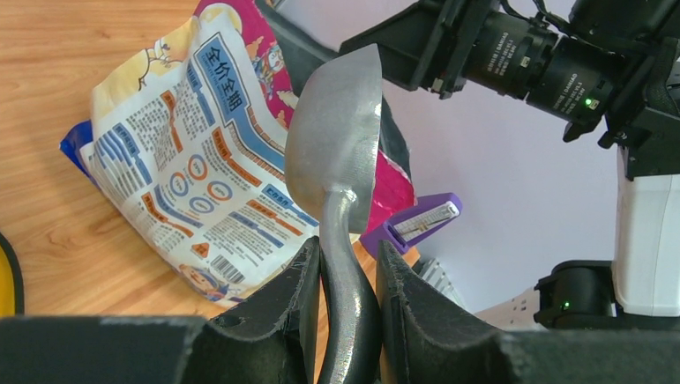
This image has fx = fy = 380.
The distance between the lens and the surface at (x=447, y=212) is twenty-seven inches.
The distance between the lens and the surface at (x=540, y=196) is twenty-nine inches.
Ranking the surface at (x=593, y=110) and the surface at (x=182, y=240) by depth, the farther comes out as the surface at (x=182, y=240).
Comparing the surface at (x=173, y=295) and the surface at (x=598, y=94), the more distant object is the surface at (x=173, y=295).
